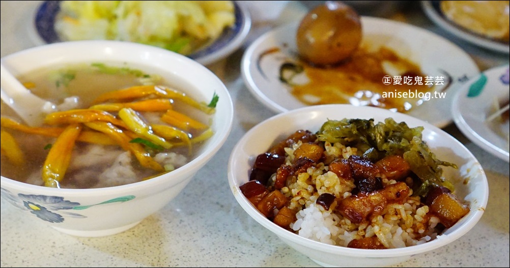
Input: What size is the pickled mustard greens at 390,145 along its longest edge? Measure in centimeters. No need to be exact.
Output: Roughly 7 cm.
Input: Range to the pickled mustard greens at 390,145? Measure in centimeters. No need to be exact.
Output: Close to 29 cm.
